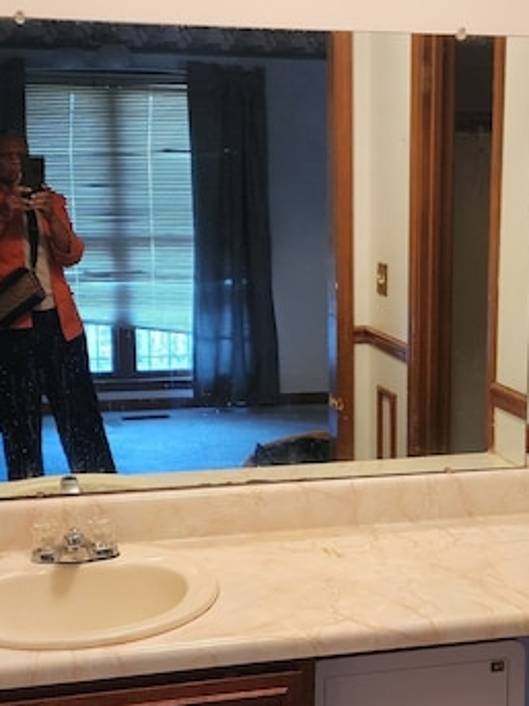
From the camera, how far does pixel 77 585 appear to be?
2.17 m

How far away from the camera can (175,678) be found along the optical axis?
182 centimetres

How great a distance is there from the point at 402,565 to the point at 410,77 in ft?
3.32

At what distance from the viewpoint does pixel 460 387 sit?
2.43 metres

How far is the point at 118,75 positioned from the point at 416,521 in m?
1.12

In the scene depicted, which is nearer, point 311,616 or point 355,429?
point 311,616

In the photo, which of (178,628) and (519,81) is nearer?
(178,628)

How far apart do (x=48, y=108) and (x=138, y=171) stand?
8.2 inches

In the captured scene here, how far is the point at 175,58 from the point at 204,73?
0.06 meters

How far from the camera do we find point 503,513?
8.00ft

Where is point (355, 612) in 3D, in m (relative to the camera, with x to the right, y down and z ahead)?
(0.16, 0.45, 1.92)

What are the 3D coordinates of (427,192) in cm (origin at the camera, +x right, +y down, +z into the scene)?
(35, -35, 238)

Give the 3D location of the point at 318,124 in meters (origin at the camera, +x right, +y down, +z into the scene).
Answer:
(0.11, -0.47, 2.31)

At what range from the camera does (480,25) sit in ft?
7.61

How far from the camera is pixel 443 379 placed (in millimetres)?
2428

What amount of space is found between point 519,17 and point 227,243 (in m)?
0.78

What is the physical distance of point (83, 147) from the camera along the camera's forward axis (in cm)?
223

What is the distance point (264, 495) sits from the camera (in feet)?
7.72

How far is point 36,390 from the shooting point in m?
2.29

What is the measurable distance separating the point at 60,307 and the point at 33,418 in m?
0.23
